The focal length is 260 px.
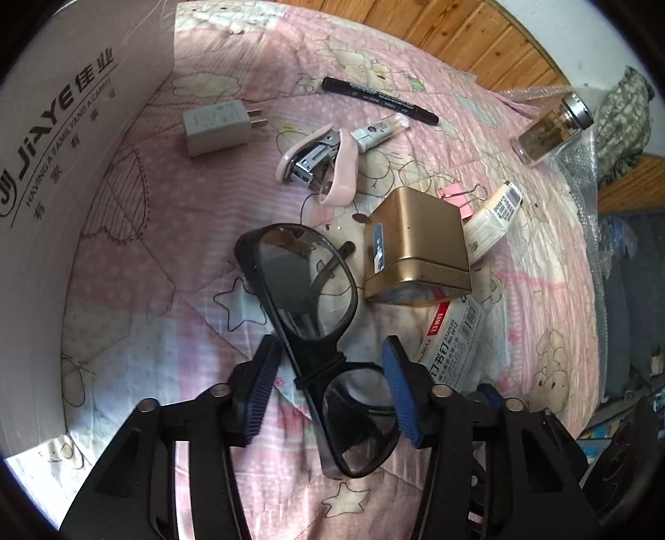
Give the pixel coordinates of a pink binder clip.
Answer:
(457, 200)

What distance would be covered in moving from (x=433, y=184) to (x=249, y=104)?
0.167 m

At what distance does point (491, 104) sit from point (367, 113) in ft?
1.396

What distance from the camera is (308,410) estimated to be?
0.379 feet

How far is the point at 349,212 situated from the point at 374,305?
0.061 metres

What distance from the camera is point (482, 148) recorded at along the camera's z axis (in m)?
0.268

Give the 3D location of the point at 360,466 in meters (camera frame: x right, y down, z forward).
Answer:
(0.017, 0.107, 0.113)

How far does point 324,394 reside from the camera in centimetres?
11.7

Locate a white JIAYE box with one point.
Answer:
(62,166)

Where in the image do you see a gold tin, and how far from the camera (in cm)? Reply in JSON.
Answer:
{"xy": [416, 249], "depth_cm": 11.2}

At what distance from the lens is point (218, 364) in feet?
0.356

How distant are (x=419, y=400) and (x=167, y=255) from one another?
132mm

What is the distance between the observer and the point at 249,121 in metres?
0.135

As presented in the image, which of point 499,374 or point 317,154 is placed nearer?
point 317,154

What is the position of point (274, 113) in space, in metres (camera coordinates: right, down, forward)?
(-0.042, -0.125, 0.166)

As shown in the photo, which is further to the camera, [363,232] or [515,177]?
[515,177]

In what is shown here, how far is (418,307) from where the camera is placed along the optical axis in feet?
0.504

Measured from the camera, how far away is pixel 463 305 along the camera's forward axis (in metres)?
0.149

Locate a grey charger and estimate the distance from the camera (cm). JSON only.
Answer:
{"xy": [216, 125], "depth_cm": 12.6}

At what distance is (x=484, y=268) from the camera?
19.0 cm

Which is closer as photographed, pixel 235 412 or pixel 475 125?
pixel 235 412

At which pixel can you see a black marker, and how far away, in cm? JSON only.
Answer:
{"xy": [378, 100], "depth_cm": 20.7}

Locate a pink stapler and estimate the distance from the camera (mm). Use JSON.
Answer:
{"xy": [328, 162], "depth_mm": 148}
